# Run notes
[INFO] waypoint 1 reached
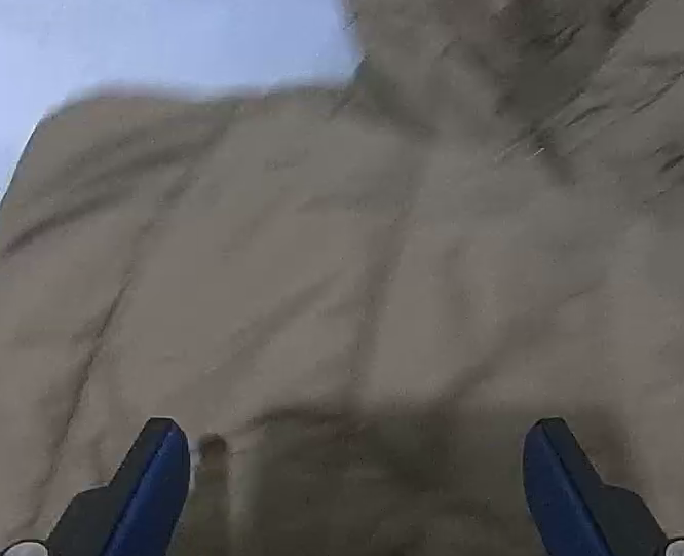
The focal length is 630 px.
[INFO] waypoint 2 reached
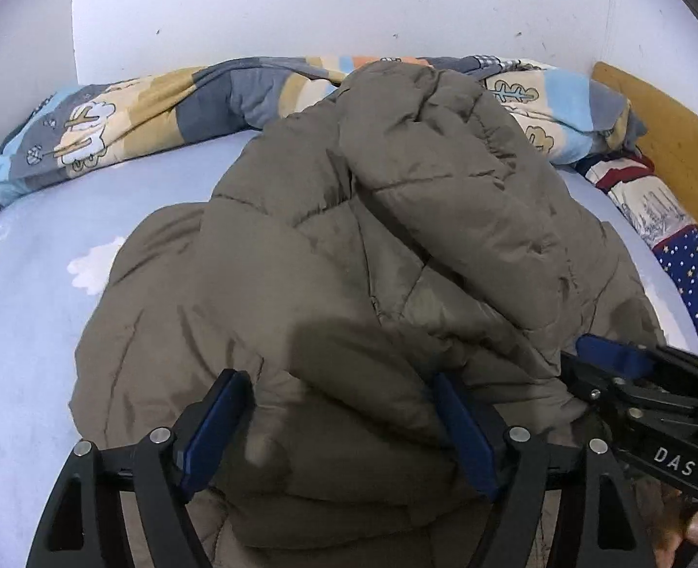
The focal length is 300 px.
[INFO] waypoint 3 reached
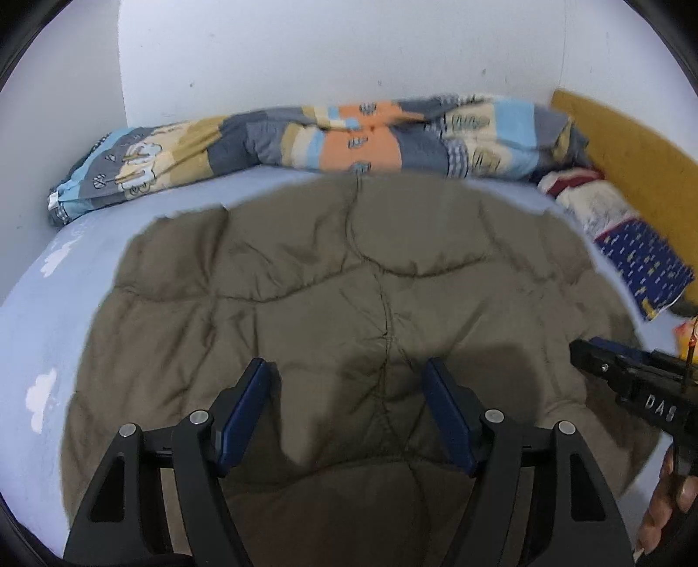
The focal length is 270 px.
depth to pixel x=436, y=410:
0.09 m
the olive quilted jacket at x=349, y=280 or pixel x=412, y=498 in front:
pixel x=412, y=498
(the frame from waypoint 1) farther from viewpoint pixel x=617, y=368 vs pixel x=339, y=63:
pixel x=339, y=63
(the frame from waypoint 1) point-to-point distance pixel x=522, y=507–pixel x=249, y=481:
0.06 m
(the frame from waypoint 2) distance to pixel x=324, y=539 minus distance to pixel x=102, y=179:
-0.27 m
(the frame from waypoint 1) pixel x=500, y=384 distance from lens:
0.15 m
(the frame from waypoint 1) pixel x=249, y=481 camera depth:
0.14 m
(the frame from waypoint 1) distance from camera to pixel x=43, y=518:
0.13 m
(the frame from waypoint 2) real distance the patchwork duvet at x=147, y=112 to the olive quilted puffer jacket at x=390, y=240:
0.50 m
